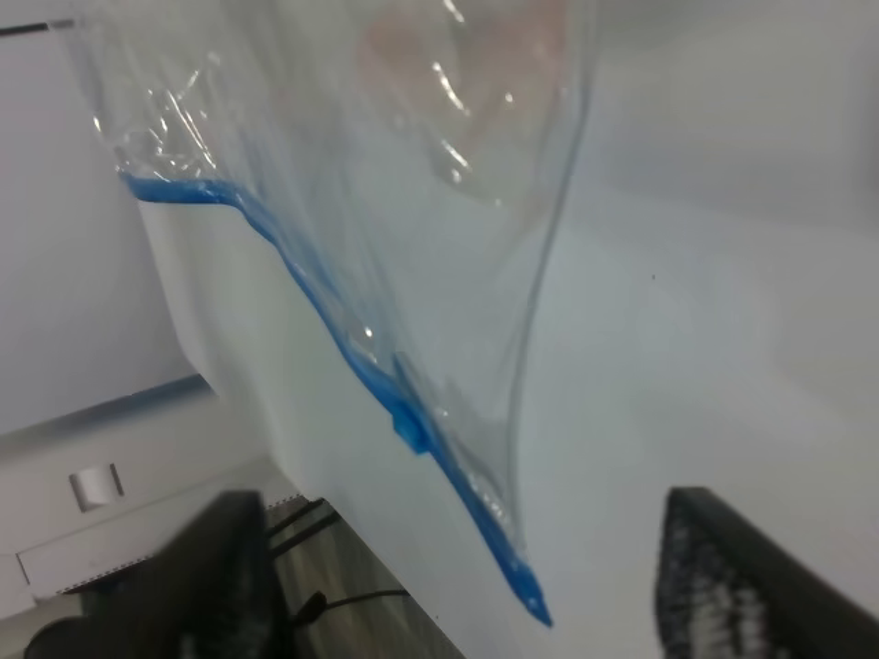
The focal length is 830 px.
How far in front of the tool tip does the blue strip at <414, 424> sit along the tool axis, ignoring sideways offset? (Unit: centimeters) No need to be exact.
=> 22cm
